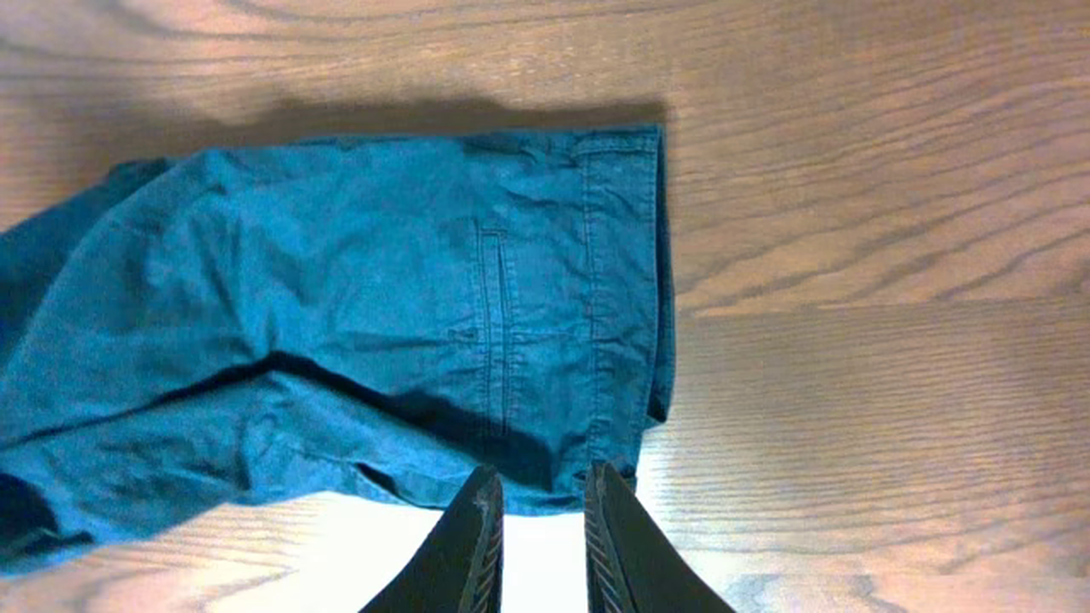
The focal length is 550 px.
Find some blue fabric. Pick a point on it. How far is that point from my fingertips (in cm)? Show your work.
Where the fingertips would meet: at (538, 506), depth ~ 9.5 cm
Blue fabric: at (353, 314), depth ~ 36.2 cm
Forward = object depth - fingertip depth = 36.2 - 9.5 = 26.7 cm
Right of the fingertips ~ -12.2 cm
Down from the fingertips ~ -2.8 cm
Distance = sqrt(forward**2 + right**2 + down**2) = sqrt(26.7**2 + (-12.2)**2 + (-2.8)**2) = 29.5 cm
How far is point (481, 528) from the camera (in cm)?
7.4
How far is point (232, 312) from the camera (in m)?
0.36
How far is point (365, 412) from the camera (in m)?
0.36
